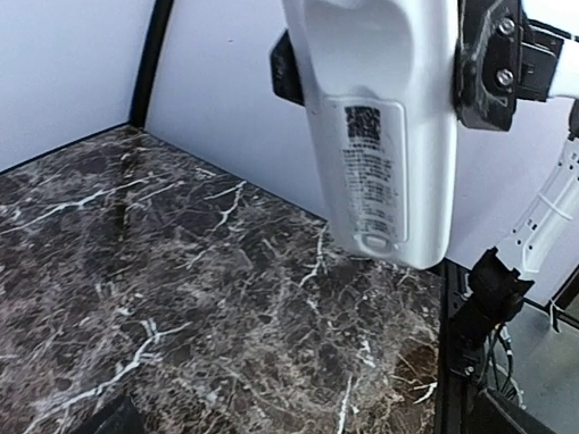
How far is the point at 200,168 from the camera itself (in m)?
0.721

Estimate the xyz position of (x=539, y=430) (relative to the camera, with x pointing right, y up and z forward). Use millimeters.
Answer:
(54, -47, 64)

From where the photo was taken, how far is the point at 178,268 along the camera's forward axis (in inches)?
19.09

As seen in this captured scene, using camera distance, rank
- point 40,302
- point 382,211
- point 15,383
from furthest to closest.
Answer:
point 40,302 → point 15,383 → point 382,211

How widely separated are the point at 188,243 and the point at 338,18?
47.7 centimetres

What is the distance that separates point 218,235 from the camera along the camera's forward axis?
0.571 metres

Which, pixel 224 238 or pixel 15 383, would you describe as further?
pixel 224 238

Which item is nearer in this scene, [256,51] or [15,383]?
[15,383]

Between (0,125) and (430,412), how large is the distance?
29.02 inches

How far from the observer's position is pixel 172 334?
0.400 m

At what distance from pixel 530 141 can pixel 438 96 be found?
2.152 ft

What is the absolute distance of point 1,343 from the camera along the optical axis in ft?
0.987

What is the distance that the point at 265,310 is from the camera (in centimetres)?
47.8

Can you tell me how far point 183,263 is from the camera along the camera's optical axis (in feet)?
1.634

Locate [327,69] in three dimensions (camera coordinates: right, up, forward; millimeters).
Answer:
(10, 40, 101)

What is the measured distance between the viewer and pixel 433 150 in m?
0.105

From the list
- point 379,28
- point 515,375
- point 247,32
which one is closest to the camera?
point 379,28

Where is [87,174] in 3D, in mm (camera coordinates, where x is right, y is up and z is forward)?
(-332, 69, 579)

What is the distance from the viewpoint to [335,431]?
0.361 m

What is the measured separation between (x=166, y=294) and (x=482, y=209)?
58.7 cm

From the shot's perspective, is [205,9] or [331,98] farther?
[205,9]

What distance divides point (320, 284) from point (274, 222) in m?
0.148

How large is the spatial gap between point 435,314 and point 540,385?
0.737 feet
